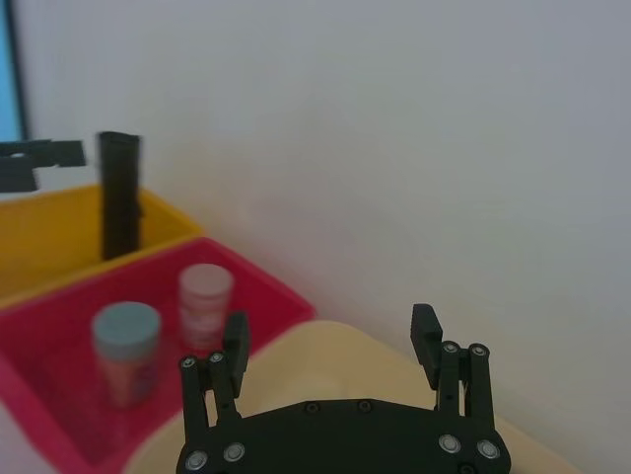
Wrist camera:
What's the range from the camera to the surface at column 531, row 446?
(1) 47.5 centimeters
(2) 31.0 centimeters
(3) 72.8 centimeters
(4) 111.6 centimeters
2
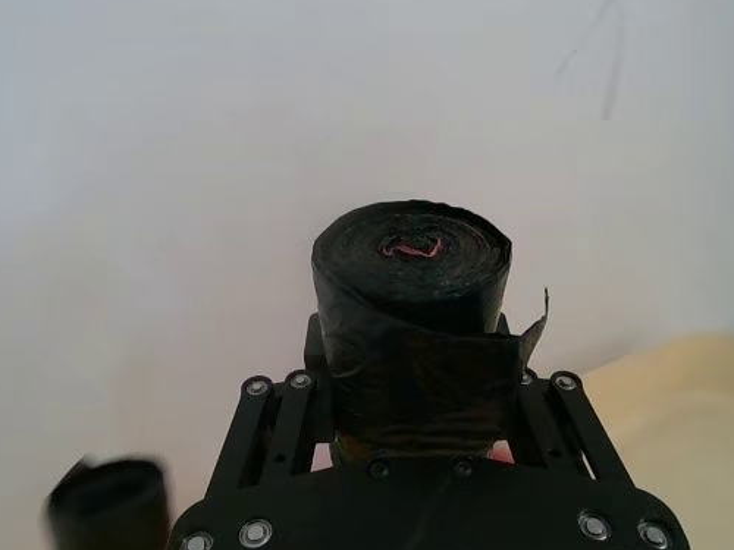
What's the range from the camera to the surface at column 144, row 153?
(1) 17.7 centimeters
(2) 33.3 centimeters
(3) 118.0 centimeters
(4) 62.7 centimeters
2
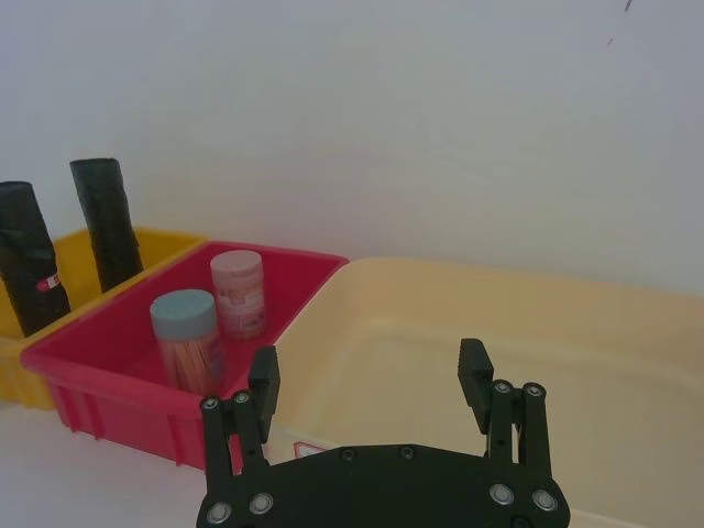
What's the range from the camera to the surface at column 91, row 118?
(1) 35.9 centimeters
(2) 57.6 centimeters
2
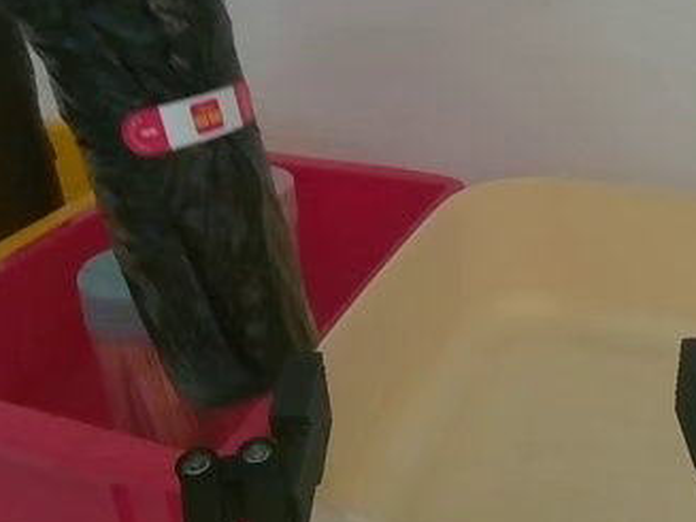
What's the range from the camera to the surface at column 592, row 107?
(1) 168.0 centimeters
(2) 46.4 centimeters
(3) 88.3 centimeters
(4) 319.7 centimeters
2
